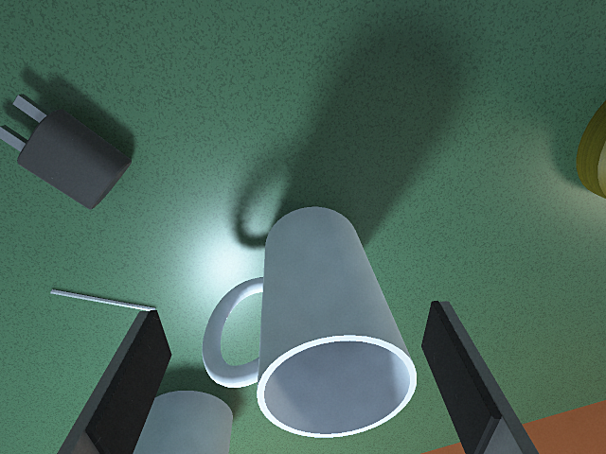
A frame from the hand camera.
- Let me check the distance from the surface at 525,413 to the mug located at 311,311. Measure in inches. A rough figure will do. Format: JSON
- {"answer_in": 15}
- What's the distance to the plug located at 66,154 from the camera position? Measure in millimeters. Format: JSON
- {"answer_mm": 172}
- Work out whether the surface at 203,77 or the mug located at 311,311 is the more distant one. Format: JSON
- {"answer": "surface at 203,77"}
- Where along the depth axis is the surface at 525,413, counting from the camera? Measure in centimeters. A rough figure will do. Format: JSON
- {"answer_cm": 37}
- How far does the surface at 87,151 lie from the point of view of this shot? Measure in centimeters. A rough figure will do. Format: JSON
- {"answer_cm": 17}
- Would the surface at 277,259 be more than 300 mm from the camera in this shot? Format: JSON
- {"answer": false}
